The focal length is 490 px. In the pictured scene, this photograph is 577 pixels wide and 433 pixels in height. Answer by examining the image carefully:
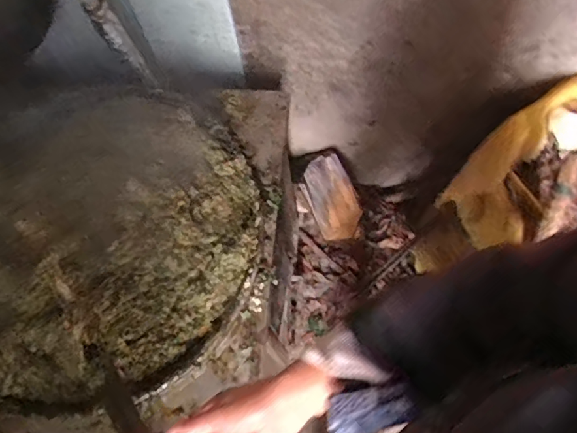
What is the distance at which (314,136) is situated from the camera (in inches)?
50.01

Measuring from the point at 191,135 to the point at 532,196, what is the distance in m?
0.669

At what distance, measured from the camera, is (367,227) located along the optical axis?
1464 mm

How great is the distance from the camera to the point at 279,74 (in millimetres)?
1077

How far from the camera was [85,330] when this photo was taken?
2.002 ft

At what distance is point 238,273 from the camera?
0.772m

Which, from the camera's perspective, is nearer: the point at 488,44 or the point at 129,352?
the point at 129,352

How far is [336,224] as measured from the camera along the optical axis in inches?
51.28

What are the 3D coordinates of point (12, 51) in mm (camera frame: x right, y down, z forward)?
(-469, -280, 877)

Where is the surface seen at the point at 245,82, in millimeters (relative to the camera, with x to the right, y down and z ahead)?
(-92, -288, 1080)

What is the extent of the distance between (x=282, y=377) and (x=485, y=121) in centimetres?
89.4

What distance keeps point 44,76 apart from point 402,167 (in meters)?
0.861

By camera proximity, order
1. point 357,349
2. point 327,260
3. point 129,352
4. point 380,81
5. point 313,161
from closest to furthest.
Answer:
point 357,349
point 129,352
point 380,81
point 313,161
point 327,260

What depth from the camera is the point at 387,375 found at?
38.3 centimetres

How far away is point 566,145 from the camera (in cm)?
95.6

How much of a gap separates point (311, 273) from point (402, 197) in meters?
0.350

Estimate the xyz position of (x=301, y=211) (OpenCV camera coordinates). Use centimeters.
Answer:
(3.9, -1.2, 144.0)

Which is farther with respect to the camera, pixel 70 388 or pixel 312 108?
pixel 312 108

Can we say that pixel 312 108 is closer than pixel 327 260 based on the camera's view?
Yes

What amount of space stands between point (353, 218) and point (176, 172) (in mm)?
618

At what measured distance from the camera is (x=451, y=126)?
1.156 meters

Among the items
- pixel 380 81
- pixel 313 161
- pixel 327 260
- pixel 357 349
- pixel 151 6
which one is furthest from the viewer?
pixel 327 260

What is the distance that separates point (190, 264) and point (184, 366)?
15.1 cm
